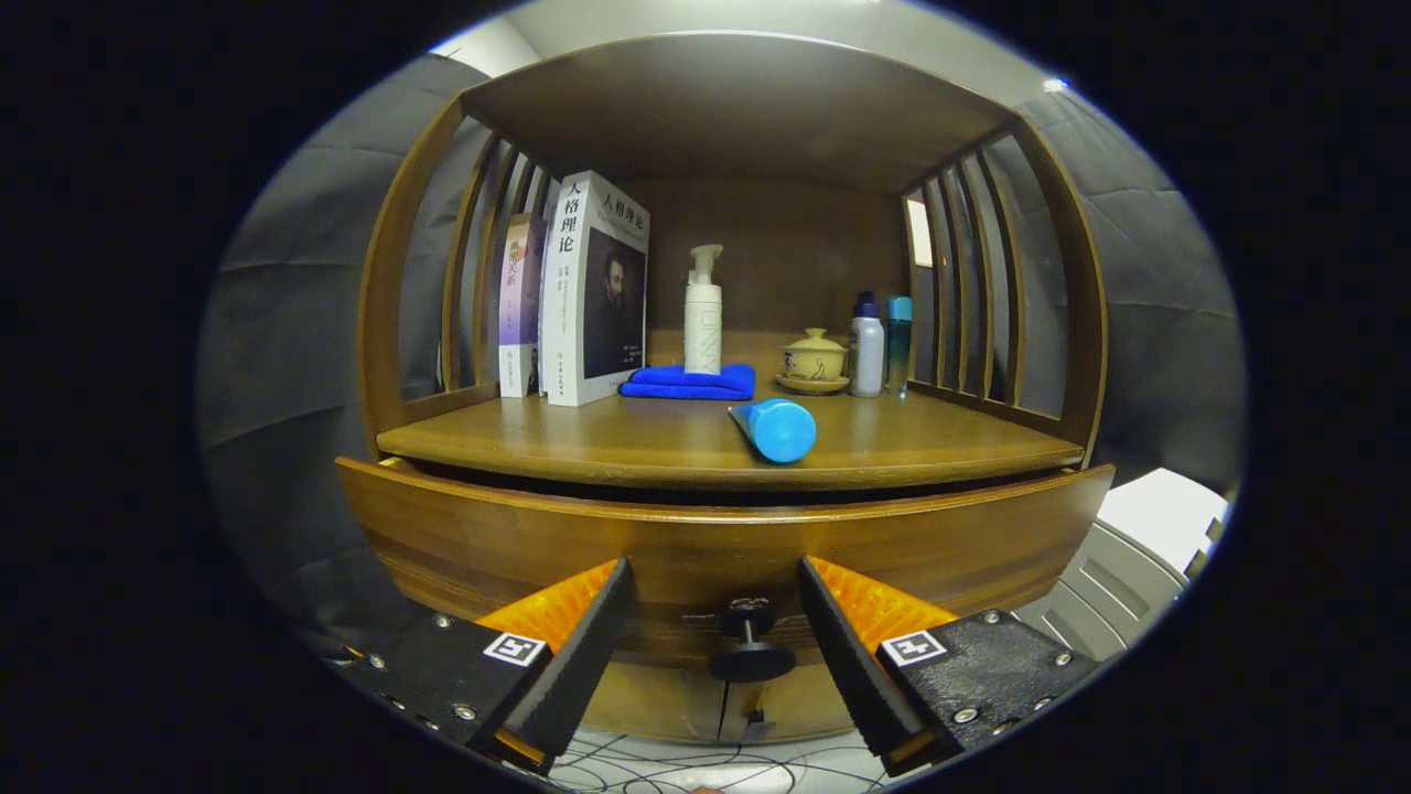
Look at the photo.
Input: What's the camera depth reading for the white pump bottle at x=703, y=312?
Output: 39.4 centimetres
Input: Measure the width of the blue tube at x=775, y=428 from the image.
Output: 3.6 centimetres
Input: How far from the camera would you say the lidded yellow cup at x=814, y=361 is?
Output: 38.6 centimetres
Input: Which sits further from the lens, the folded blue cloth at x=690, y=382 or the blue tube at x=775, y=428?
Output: The folded blue cloth
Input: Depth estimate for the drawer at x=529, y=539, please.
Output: 13.9 centimetres
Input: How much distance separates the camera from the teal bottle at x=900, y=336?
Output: 40.3 centimetres
